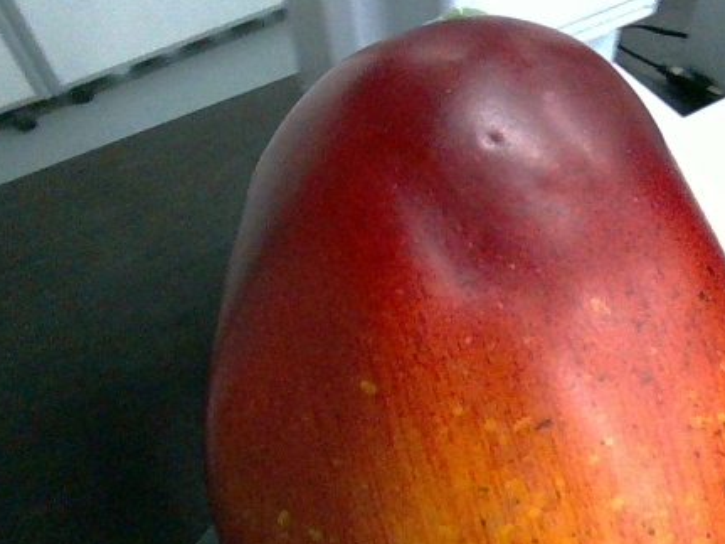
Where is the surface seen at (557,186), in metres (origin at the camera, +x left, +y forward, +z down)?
(-0.019, 0.064, -0.008)

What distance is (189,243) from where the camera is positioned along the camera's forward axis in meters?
0.417

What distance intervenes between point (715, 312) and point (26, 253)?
0.430 meters

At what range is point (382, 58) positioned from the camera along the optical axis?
78 mm

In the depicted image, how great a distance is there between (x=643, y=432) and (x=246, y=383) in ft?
0.124

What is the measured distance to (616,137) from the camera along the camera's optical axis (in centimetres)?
6.9

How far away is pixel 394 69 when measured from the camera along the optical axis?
0.247 ft

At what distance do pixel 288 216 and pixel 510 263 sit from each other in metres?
0.024

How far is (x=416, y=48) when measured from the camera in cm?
7.7

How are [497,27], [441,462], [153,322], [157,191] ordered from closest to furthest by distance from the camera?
[441,462] → [497,27] → [153,322] → [157,191]

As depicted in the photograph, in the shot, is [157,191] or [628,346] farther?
[157,191]

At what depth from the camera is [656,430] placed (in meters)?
0.057

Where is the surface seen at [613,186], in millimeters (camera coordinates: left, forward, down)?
(-25, 65, -9)

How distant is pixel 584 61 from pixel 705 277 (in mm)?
30

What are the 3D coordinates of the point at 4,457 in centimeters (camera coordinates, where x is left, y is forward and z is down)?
(16.5, 32.9, 8.7)

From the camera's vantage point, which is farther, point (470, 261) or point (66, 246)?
point (66, 246)

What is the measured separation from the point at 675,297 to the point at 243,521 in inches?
1.83

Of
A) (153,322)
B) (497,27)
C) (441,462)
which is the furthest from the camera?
(153,322)

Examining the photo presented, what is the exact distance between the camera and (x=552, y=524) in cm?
5.5

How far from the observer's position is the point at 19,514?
0.307 metres

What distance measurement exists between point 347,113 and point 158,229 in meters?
0.374

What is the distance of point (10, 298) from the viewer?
1.312 ft

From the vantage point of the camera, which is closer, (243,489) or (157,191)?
(243,489)
